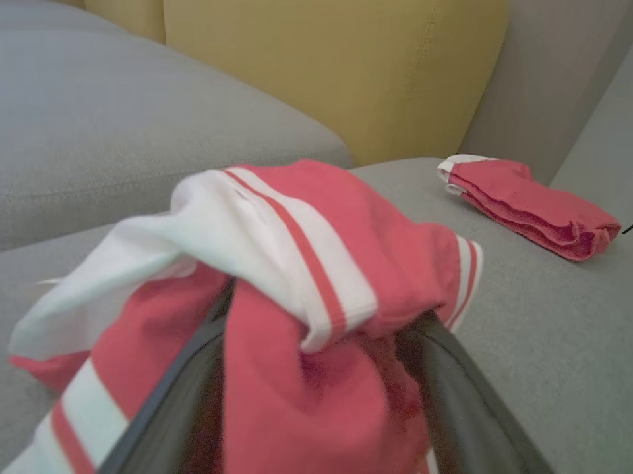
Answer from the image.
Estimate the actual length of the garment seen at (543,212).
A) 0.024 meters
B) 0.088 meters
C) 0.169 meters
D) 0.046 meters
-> C
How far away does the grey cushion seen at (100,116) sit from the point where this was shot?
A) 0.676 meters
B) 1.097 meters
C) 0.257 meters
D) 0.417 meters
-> D
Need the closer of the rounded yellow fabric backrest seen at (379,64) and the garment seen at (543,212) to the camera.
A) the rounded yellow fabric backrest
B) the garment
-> B
